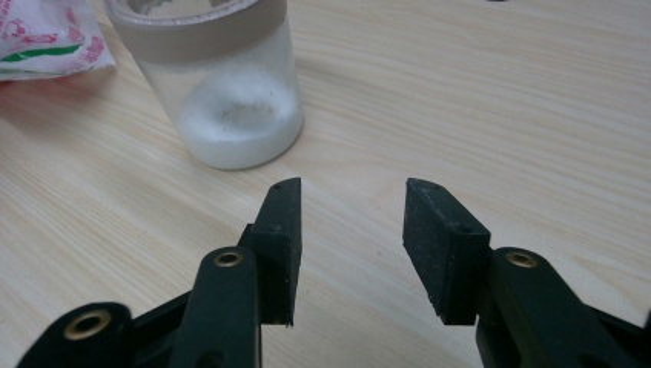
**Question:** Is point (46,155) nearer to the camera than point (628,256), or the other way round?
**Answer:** Point (628,256).

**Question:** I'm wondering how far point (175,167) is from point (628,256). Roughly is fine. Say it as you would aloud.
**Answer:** Ten inches.

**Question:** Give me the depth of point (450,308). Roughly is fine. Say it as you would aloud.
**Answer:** Three inches.

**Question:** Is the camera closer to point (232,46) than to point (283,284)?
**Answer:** Nope.

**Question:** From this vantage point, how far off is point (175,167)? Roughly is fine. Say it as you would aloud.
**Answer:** Eight inches.

